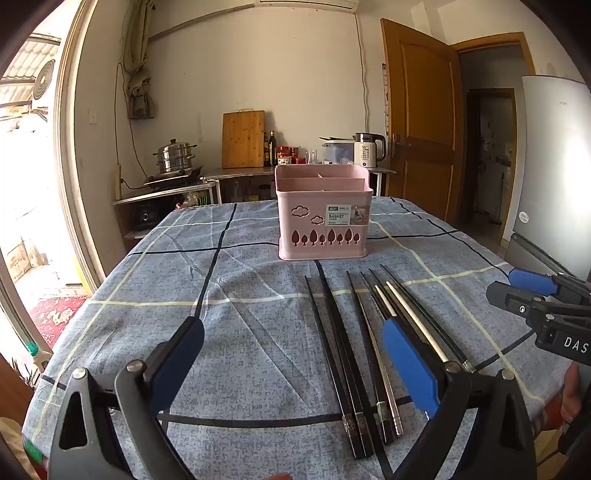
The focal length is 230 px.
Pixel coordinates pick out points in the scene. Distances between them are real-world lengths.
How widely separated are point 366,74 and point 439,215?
4.329ft

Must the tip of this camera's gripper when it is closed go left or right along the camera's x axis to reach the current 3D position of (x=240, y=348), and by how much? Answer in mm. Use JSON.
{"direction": "left", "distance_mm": 49}

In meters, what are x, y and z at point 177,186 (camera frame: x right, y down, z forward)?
(-0.677, -0.401, 1.181)

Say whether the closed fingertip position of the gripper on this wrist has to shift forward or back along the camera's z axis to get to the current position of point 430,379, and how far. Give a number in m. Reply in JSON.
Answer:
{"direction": "back", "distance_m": 0.074}

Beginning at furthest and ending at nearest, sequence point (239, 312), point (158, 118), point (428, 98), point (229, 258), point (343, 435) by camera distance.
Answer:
point (158, 118) → point (428, 98) → point (229, 258) → point (239, 312) → point (343, 435)

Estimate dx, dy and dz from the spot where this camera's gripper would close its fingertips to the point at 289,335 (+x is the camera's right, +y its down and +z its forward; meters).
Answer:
(-0.003, 0.047, 0.089)

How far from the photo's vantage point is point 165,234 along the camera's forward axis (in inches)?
18.41

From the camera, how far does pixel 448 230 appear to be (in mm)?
441

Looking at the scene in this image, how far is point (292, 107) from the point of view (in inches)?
56.77

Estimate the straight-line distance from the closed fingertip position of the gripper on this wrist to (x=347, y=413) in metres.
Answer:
0.097

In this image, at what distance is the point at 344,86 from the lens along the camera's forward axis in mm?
1389

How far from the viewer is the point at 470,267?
305 millimetres

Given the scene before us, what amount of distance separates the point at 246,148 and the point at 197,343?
5.351 feet

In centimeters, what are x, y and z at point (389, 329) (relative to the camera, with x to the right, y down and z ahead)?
(4.5, 3.5, 9.5)

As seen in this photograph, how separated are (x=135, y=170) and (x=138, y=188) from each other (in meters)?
0.171

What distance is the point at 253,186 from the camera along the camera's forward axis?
5.144ft

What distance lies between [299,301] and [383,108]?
1913mm

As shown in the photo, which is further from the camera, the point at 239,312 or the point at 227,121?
the point at 227,121

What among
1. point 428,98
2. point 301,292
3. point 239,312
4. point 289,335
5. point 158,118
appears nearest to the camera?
point 289,335

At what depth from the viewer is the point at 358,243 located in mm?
356

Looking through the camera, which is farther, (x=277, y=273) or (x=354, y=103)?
(x=354, y=103)

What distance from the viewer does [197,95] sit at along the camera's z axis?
4.253ft

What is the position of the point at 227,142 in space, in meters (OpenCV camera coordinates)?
(-0.468, -0.809, 1.466)

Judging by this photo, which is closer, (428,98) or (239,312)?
(239,312)

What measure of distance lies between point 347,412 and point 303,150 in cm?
171.8

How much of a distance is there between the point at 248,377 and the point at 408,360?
14.4 cm

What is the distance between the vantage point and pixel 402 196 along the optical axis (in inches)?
58.79
